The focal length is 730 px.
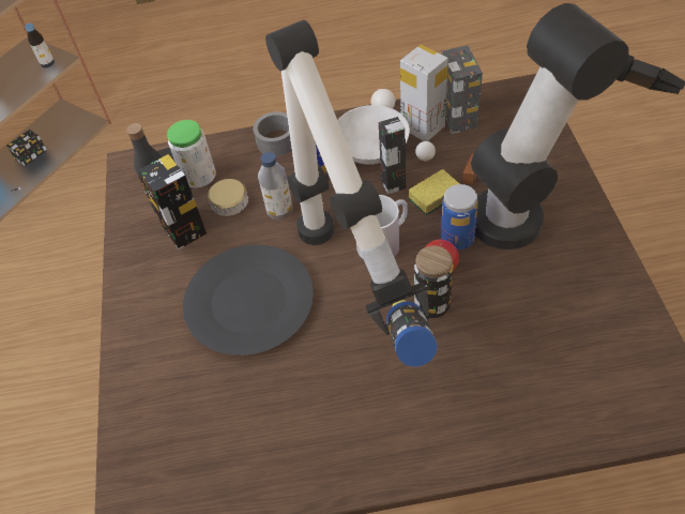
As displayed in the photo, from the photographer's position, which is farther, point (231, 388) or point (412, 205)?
point (412, 205)

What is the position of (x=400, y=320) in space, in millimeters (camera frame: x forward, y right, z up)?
(1178, 94, -103)

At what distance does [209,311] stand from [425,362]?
47.7cm

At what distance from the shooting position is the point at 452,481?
1.191m

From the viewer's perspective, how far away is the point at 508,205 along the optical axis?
133.8 centimetres

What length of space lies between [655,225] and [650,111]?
0.541m

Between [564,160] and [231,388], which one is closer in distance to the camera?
[231,388]

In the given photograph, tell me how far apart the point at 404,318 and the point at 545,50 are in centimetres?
49.4

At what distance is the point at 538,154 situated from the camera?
4.273 feet

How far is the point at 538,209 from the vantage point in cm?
146.8

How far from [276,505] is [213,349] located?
31.8cm

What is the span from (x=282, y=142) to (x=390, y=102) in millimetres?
270

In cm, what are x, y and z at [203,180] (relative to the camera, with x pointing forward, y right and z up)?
(160.7, -30.9, 17.0)

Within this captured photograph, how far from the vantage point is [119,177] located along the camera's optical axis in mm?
1666

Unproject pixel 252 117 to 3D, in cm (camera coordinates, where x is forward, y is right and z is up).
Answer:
(287.2, -36.0, 55.5)

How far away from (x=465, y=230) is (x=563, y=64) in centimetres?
37.1

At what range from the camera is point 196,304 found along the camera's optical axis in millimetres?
1423

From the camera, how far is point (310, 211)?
143.6 cm

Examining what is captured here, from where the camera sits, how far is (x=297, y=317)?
4.547 ft

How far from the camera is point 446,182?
1.535 meters
